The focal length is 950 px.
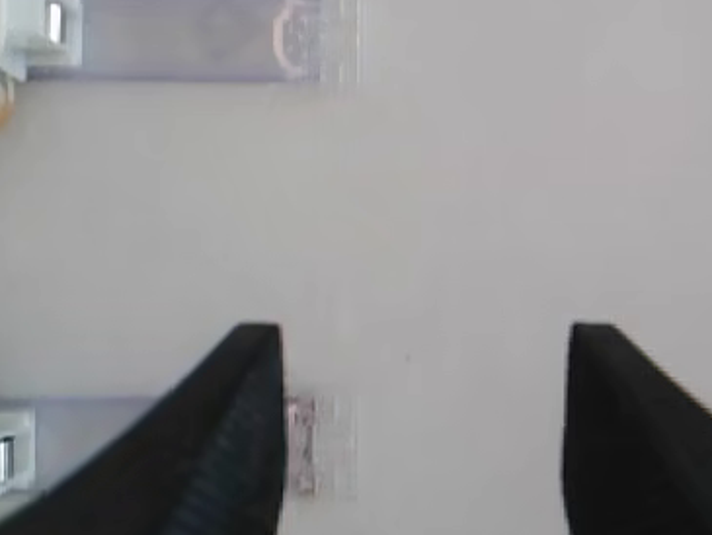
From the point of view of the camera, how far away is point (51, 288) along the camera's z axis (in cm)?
36.4

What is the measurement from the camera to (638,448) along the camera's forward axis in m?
0.088

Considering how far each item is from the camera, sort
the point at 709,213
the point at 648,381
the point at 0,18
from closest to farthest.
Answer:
the point at 648,381 → the point at 0,18 → the point at 709,213

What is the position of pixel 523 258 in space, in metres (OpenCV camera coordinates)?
(0.063, -0.003, 0.354)

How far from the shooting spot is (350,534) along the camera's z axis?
1.186 feet

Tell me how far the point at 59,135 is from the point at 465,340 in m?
0.169

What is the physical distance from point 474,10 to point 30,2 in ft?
0.511

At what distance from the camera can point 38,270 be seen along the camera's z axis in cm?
36.4

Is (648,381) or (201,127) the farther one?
(201,127)

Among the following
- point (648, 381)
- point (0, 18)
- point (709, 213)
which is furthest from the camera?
point (709, 213)

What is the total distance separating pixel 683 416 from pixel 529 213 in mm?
266

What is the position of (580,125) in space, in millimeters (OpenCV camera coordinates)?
(84, -53, 351)

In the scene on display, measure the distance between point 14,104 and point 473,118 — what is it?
17.0 cm

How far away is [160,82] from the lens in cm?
35.9

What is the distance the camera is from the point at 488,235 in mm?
355

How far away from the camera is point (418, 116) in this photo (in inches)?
13.95

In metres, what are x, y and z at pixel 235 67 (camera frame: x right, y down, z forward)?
(-0.045, -0.075, 0.357)

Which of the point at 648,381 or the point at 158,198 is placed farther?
the point at 158,198

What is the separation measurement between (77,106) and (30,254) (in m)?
0.057

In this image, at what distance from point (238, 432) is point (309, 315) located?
0.260 meters

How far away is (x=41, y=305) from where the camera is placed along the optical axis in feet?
1.195

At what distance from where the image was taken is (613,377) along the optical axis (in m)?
0.100

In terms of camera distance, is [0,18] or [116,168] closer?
[0,18]
